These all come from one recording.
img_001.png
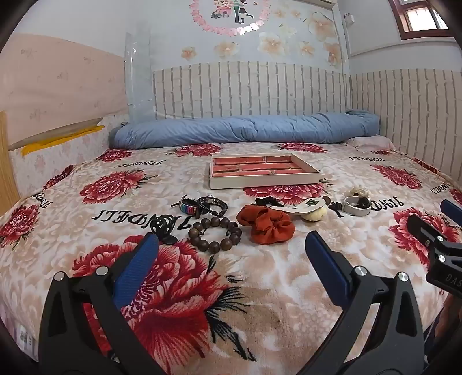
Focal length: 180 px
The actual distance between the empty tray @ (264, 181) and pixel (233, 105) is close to 1108 mm.
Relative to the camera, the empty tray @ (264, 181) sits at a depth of 489 mm.
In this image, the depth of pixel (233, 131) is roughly 1050 mm.
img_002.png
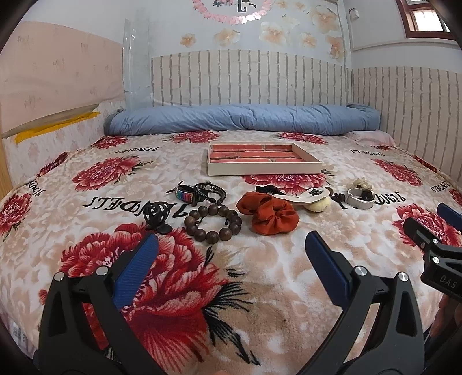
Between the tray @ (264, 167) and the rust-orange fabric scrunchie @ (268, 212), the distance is 220 mm.
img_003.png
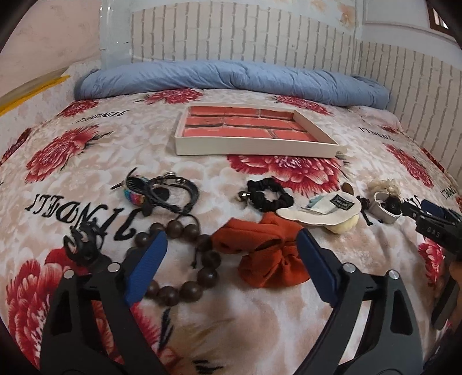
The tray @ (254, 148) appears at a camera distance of 311 mm.
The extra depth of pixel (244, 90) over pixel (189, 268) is 639 mm.
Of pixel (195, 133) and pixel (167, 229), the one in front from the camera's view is pixel (167, 229).
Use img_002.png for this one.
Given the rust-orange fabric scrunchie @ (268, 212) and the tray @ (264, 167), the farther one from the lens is the tray.
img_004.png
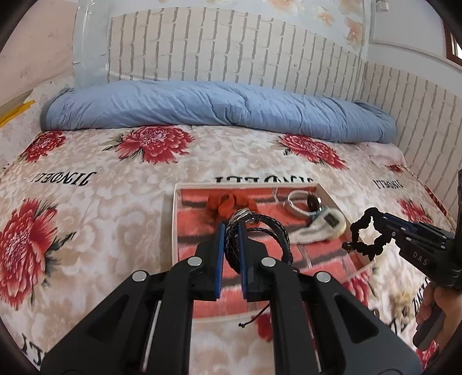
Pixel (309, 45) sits 824 mm from the camera.
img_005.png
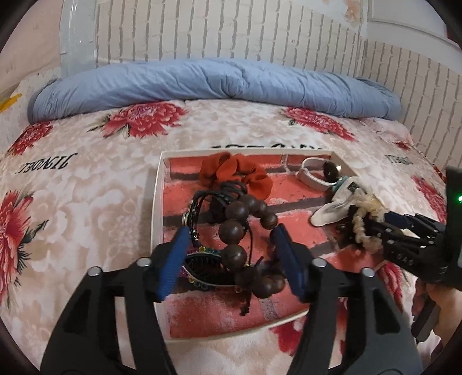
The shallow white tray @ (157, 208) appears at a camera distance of 184 mm.
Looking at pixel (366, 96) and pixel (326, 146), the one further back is pixel (366, 96).
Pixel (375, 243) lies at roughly 155 mm from the camera.
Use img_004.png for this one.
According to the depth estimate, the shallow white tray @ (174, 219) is 260 mm from the camera.
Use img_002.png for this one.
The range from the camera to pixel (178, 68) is 1203 mm.
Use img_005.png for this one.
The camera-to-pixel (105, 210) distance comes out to 192 mm.
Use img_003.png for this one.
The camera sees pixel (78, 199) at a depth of 199 mm.
